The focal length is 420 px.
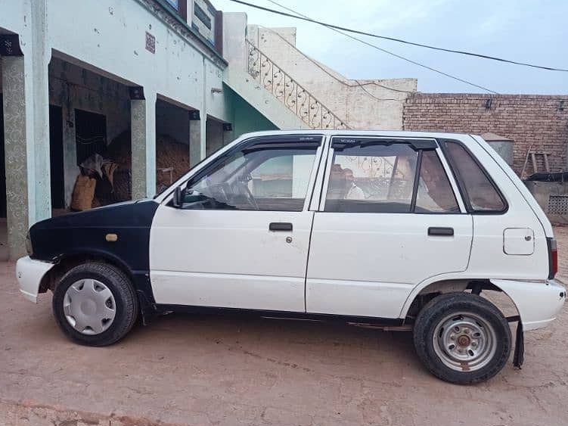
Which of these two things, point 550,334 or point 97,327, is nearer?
point 97,327

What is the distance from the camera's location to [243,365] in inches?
130

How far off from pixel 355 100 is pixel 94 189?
9623 millimetres

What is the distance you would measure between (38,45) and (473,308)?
629 cm

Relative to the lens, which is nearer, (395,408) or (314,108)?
(395,408)

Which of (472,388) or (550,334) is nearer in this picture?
(472,388)

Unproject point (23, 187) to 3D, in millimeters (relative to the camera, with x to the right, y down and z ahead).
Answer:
(-3583, -354, 5797)

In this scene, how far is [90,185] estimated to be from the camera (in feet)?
36.6

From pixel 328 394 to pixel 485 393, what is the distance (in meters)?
1.13

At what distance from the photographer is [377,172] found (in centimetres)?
330

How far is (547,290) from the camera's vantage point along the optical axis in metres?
2.96

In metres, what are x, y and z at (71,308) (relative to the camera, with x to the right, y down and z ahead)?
(-1.77, 0.79, 3.51)

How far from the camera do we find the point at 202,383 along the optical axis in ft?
9.92

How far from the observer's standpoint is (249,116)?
14963 millimetres

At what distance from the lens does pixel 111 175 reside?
12.1m

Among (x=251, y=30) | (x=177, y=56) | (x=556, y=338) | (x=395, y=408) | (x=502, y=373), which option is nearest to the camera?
(x=395, y=408)

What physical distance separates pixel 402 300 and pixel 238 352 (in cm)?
143

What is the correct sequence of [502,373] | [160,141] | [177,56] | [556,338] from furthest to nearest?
1. [160,141]
2. [177,56]
3. [556,338]
4. [502,373]

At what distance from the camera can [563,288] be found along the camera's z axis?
10.1 feet

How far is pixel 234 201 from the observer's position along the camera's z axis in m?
3.35

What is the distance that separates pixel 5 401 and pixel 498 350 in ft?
11.0

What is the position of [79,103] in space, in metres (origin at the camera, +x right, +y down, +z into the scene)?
(-5.44, -2.91, 11.17)

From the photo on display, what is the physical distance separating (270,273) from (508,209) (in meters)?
1.80
